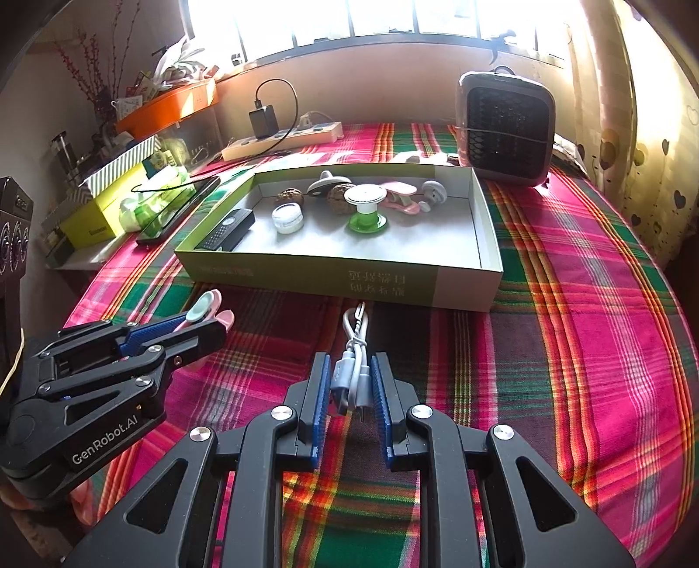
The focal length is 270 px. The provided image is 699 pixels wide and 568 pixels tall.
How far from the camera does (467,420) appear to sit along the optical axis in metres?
0.115

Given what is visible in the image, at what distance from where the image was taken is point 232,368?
0.506ft

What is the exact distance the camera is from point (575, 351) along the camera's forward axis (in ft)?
0.400

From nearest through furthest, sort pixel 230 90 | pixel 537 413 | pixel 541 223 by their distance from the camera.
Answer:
pixel 537 413 → pixel 541 223 → pixel 230 90

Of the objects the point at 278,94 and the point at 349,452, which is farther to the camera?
the point at 278,94

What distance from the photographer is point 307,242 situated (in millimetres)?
226

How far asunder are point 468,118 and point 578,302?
21.6 cm

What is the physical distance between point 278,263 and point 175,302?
12.0cm

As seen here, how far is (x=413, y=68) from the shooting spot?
1.353ft

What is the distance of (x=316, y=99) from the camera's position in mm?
509

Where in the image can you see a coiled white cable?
(352,363)

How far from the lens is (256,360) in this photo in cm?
15.7

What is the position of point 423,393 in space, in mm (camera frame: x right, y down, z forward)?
(40, 52, 129)

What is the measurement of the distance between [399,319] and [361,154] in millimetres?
299

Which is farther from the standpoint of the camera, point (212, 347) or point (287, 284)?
point (287, 284)

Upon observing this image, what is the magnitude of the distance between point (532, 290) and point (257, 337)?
194 millimetres

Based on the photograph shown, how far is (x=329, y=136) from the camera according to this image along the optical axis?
0.419 metres

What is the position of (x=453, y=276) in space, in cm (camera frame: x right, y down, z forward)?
(5.8, -0.9, 13.8)
